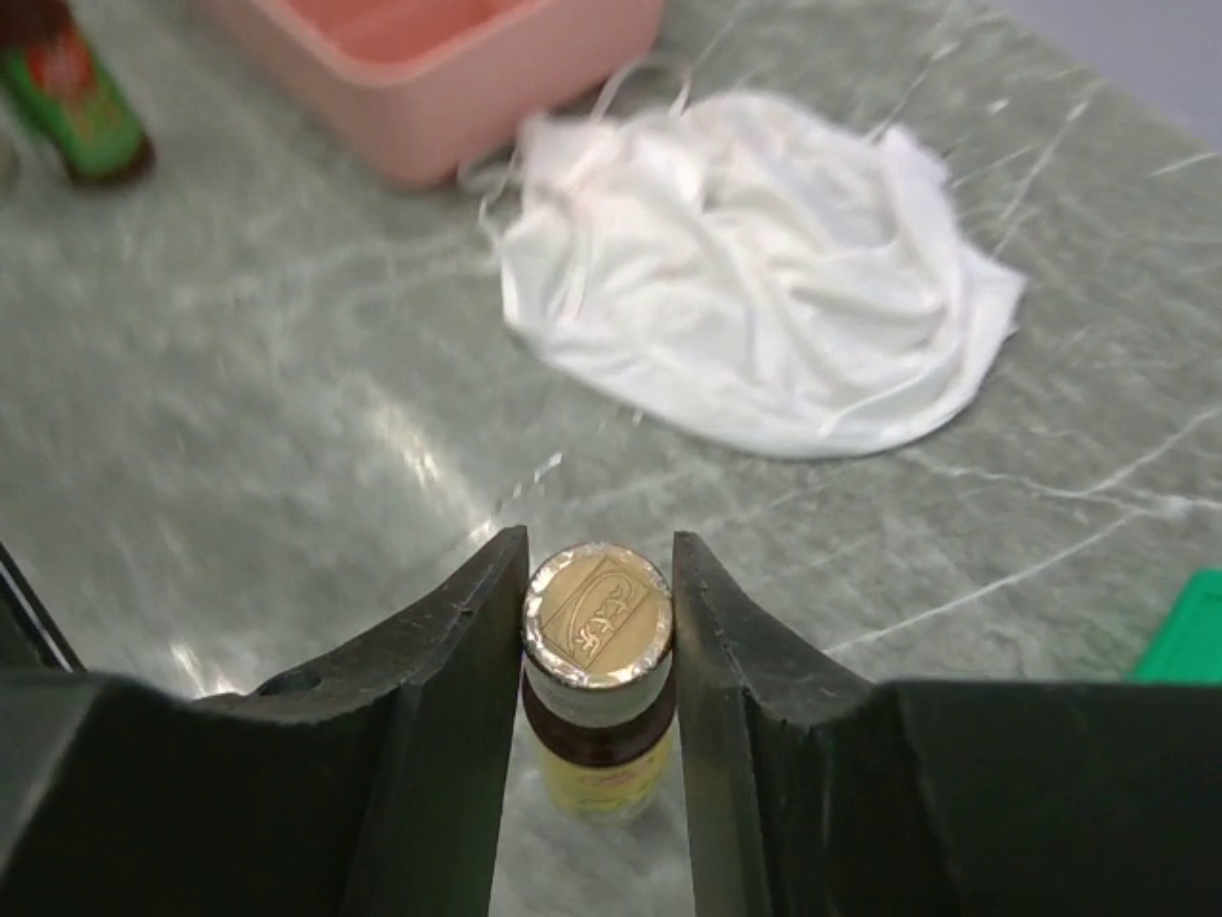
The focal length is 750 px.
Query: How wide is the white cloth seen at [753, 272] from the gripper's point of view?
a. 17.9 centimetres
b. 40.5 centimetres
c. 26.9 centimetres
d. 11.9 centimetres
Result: c
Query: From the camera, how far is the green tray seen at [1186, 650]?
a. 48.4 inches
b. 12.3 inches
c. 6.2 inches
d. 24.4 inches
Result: b
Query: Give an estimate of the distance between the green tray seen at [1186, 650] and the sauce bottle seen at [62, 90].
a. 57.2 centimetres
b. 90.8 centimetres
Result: a
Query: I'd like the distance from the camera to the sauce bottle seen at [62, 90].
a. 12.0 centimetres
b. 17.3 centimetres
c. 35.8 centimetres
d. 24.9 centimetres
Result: c
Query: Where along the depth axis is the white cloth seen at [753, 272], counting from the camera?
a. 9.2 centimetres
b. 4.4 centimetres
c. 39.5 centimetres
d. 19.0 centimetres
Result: c
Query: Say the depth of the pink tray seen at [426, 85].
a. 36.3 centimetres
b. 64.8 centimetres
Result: a
